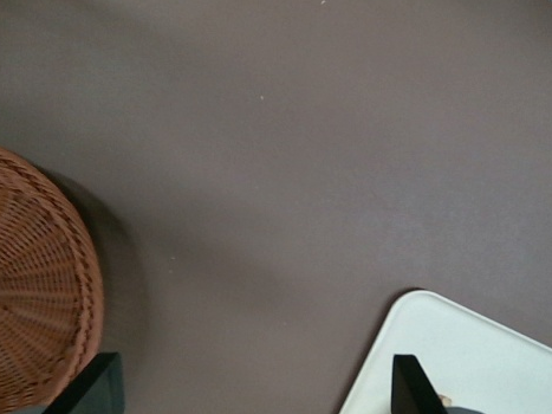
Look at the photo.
Query: Tell me the distance between the camera and point (154, 280). Report lengths in m. Digits only.
Result: 0.467
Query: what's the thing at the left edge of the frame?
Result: It's a round, brown woven wicker basket, partly cut off by the frame.
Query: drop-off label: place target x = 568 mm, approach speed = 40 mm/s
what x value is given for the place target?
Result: 568 mm
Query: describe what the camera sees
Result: A plain grey-brown surface with part of a round wicker basket on the left, a white rounded-corner tray or board at the lower right, and dark gripper fingers poking in at the bottom.
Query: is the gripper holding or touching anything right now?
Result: No, the fingers are wide apart with nothing visible held between them.
Query: What's the distance to the tray at (505, 372) from the camera position in m? Digits only.
Result: 0.453
